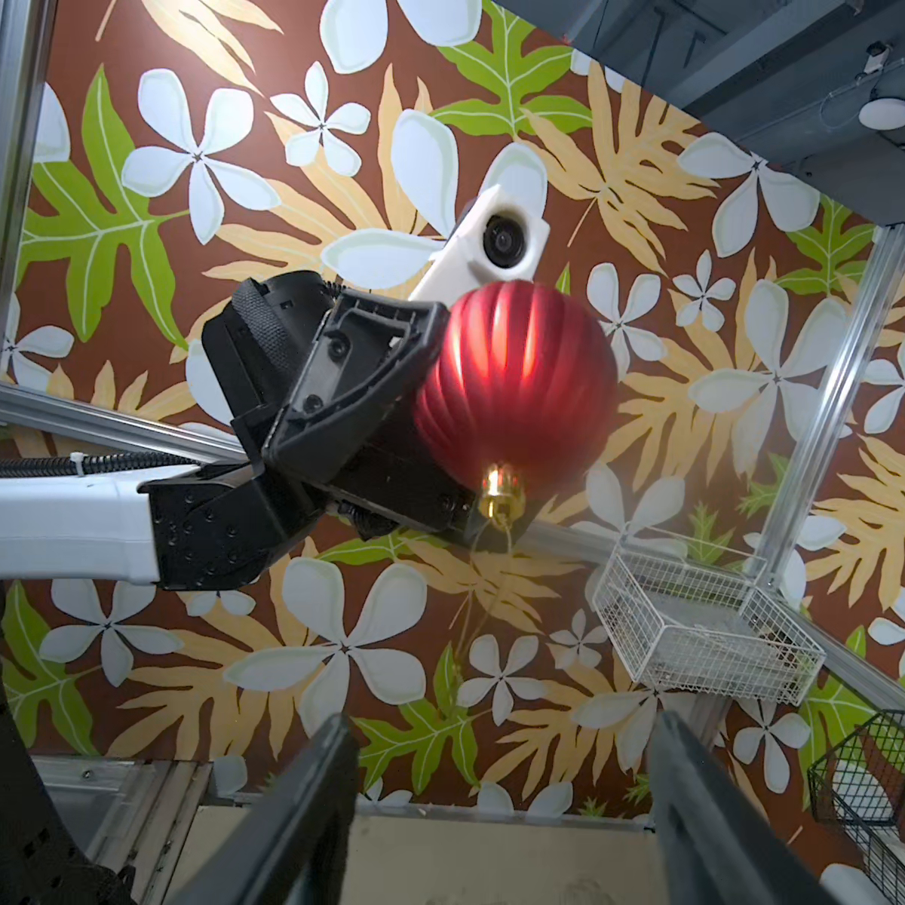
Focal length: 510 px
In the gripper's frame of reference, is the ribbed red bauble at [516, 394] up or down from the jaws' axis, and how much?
4.6 centimetres up
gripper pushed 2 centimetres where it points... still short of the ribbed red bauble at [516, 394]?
yes
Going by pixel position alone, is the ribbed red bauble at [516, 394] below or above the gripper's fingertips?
above
